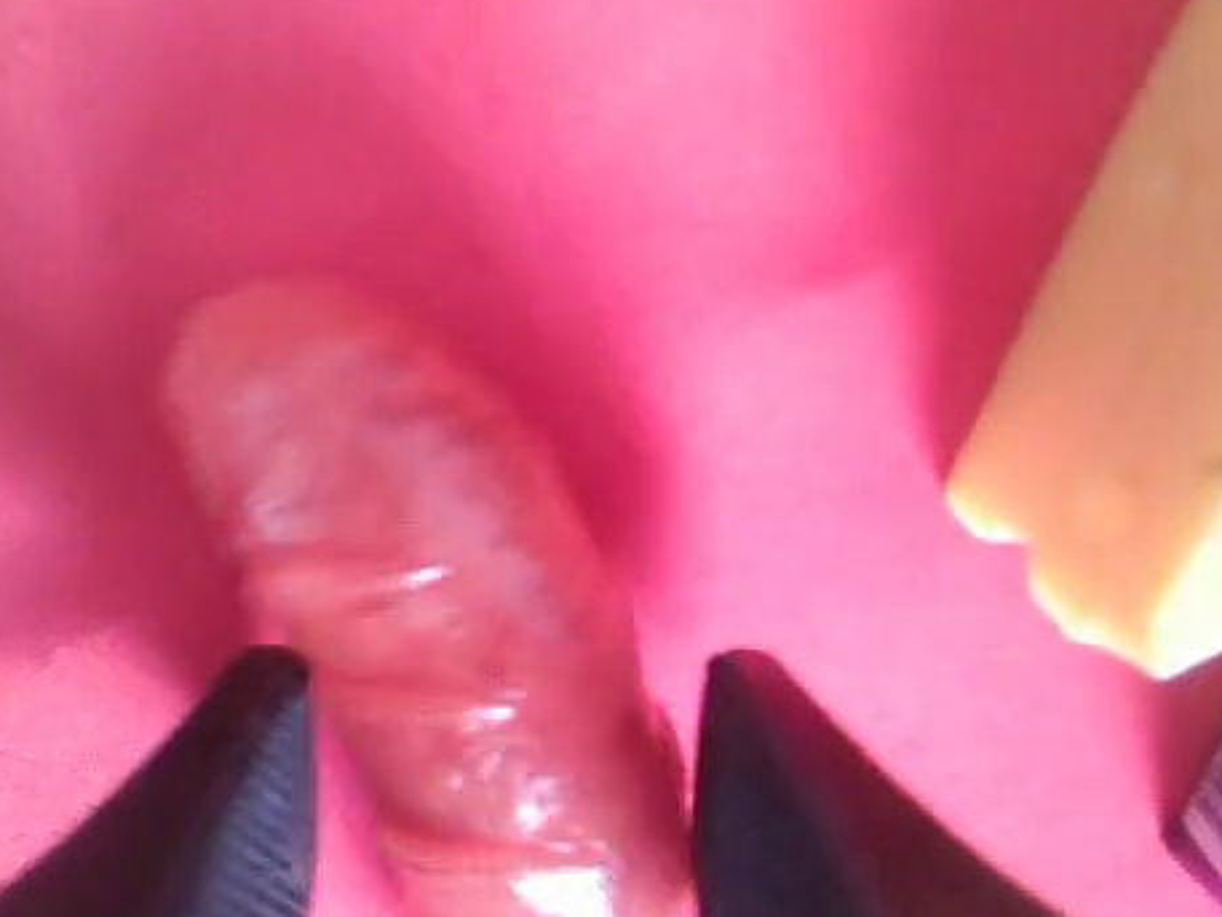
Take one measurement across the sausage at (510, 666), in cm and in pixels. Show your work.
Physical span: about 2.8 cm
Endpoints: (339, 739), (630, 616)
Span in pixels = sqrt((630 - 339)^2 + (739 - 616)^2) = 316 px
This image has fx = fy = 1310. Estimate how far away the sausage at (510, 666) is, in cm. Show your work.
Distance = focal length * physical span / span in pixels = 1310 * 2.8 / 316 = 11.6 cm
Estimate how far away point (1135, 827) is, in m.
0.151
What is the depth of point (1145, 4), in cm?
11.7
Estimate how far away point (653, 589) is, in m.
0.132
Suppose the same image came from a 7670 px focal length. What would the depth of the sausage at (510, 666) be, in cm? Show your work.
Distance = focal length * physical span / span in pixels = 7670 * 2.8 / 316 = 68.0 cm
